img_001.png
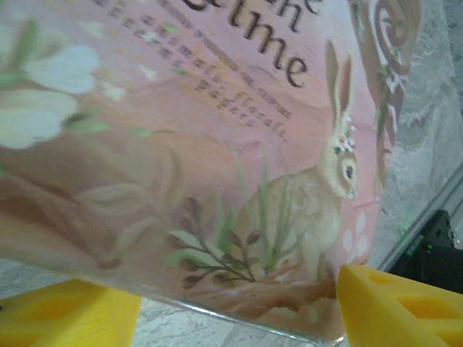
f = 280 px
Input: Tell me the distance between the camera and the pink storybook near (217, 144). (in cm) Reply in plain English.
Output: Depth: 7.4 cm.
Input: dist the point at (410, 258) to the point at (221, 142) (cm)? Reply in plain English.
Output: Just about 30.8 cm.
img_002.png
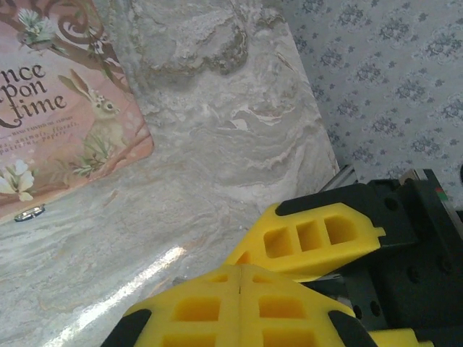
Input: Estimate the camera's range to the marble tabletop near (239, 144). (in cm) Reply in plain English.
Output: Depth: 47.4 cm.
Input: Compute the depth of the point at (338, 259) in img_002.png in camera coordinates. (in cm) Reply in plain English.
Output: 10.0 cm, roughly.
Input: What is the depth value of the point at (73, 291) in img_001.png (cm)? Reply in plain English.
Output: The depth is 7.3 cm.
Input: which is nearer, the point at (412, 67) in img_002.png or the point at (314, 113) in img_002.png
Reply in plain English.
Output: The point at (412, 67) in img_002.png, I think.
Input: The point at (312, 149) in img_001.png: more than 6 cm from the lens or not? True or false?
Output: True
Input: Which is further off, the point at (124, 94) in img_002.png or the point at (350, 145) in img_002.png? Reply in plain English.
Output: The point at (350, 145) in img_002.png is the more distant one.
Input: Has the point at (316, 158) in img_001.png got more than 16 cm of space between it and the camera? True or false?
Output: False
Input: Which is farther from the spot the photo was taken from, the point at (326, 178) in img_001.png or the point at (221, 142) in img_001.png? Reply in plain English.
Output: The more distant is the point at (326, 178) in img_001.png.
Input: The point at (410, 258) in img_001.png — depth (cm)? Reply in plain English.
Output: 29.5 cm, roughly.
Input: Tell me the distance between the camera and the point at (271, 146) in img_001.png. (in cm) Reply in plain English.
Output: The point at (271, 146) in img_001.png sits about 8.2 cm away.
